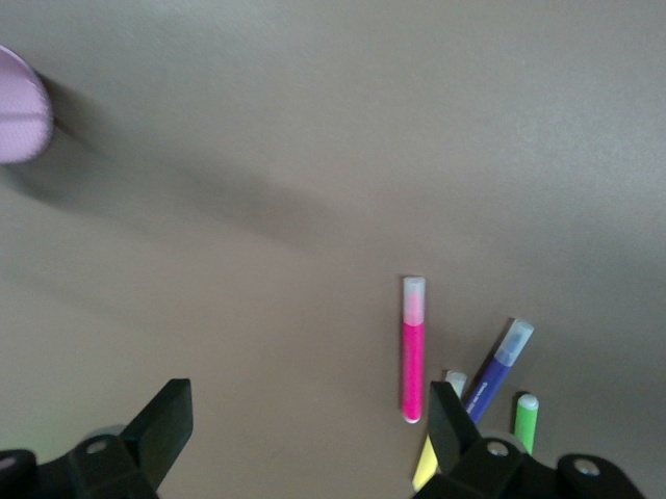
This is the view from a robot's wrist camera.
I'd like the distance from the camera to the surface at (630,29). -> About 23.8cm.
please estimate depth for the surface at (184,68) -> About 27.0cm.
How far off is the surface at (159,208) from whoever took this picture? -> About 30.7cm.
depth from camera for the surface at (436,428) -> About 13.9cm.
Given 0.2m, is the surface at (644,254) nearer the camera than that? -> No.
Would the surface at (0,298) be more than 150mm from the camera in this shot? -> Yes.
